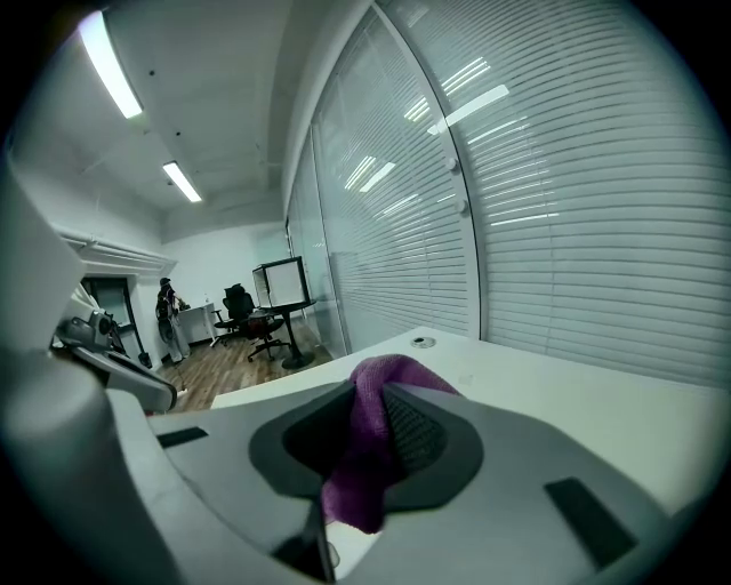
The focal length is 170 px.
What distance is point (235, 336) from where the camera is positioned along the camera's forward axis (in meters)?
3.262

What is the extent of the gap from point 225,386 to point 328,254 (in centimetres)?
193.2

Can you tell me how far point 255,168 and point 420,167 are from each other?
406.2cm

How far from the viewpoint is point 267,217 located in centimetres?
359.8

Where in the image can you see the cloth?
(363, 458)

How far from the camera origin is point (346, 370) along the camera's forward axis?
36.4cm

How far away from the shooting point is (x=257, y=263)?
357.0 centimetres

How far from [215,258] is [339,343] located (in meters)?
3.767

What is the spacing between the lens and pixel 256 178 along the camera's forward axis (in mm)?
3035

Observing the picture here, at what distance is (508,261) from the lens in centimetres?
31.1

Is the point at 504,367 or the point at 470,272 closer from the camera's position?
the point at 504,367

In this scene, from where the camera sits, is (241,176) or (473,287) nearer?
(473,287)

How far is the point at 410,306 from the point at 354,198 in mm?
605

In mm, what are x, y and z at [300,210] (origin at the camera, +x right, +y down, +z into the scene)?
(-850, -1094, 1963)

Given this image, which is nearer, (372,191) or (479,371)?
(479,371)

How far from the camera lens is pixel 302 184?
170.7 cm

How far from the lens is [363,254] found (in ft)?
2.759

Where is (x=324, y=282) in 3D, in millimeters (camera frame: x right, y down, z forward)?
(-399, -135, 1551)
